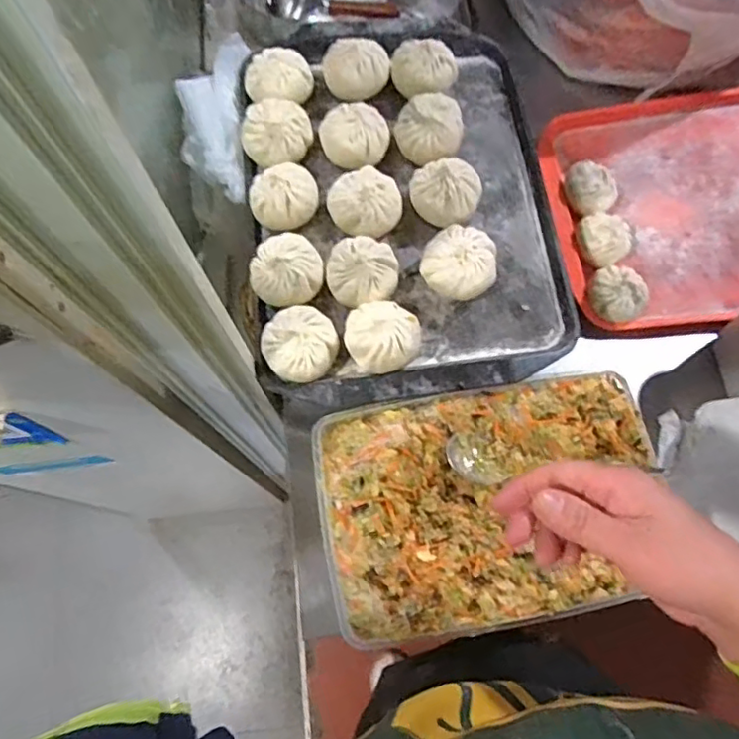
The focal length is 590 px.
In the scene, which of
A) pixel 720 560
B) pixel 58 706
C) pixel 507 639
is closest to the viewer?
pixel 720 560

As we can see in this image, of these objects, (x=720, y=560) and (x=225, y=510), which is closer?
(x=720, y=560)

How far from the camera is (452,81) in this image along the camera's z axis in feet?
2.044

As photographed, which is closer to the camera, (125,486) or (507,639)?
(507,639)

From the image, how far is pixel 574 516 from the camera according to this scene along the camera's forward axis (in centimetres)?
32.7

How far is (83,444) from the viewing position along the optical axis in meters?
1.394

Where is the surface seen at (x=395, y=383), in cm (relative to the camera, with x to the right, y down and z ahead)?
(2.3, 1.3, 52.1)

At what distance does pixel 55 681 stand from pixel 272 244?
1.308 meters

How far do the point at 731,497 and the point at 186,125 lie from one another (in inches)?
26.80

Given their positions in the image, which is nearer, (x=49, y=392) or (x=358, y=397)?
(x=358, y=397)

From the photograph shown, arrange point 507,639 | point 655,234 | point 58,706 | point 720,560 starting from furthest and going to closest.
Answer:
point 58,706 → point 655,234 → point 507,639 → point 720,560

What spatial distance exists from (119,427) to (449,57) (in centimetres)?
116.9

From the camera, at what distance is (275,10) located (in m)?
0.703

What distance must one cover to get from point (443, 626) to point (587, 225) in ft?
1.541

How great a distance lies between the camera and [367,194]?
0.555m

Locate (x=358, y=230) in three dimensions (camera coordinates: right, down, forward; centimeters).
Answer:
(-1.1, -13.2, 56.1)

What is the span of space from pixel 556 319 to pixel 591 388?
0.073 meters

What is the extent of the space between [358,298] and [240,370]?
4.89 inches

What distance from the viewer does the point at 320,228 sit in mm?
594

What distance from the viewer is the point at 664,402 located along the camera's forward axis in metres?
0.695

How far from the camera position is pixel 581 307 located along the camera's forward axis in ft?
2.219

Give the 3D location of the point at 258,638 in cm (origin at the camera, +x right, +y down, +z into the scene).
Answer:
(-26.1, 63.0, 138.8)

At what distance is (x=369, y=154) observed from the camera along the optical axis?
0.584m
